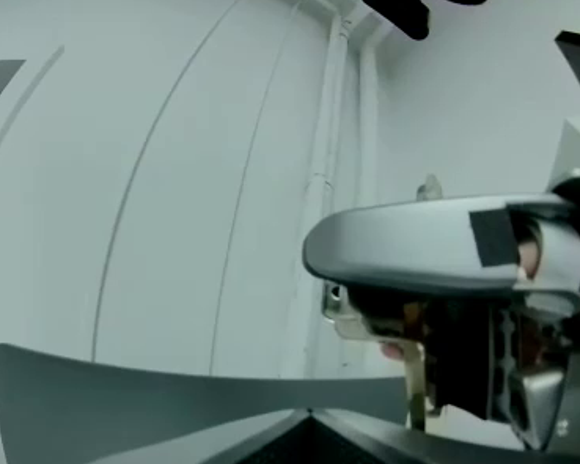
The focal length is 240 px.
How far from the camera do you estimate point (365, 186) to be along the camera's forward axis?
0.870 m

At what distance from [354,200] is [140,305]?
0.747 meters

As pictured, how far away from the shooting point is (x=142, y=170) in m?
0.586

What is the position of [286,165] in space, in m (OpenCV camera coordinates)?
(-0.010, -0.214, 0.779)

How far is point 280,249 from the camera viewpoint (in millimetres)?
687

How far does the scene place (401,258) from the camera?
7.5cm

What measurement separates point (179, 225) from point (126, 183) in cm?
18.3

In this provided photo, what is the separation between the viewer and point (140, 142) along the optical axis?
23.77 inches

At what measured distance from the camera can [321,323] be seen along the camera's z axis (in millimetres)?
636

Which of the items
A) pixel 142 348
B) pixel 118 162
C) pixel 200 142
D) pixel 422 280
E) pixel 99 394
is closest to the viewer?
pixel 422 280

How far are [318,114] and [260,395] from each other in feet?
3.015

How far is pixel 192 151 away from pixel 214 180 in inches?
4.19

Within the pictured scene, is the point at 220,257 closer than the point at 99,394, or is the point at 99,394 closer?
the point at 99,394

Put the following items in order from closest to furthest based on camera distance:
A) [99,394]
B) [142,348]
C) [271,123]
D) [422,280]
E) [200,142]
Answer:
[422,280], [99,394], [142,348], [200,142], [271,123]

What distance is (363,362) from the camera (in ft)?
2.104

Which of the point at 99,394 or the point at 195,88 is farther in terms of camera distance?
the point at 195,88

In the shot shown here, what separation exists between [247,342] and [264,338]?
4.9 cm

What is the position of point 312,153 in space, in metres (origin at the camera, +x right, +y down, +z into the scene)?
(0.072, -0.266, 0.809)

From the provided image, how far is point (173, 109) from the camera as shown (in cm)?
67.1

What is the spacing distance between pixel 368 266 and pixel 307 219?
0.622 metres

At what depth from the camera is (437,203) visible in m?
0.074

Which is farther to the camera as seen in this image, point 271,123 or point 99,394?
point 271,123

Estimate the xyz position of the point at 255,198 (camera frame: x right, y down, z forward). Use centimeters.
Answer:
(-10.0, -9.7, 69.9)
